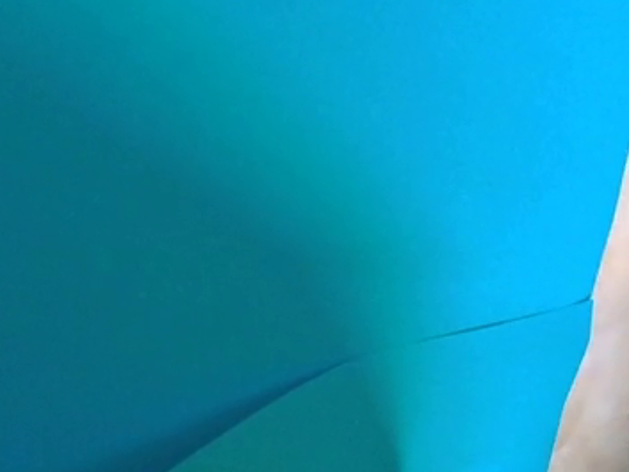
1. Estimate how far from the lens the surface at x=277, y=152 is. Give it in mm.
about 64 mm
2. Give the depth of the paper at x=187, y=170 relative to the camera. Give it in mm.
about 60 mm
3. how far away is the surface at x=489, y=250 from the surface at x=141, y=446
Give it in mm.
about 47 mm
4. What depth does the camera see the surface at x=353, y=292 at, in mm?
about 75 mm
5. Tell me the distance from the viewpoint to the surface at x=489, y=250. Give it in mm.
about 86 mm
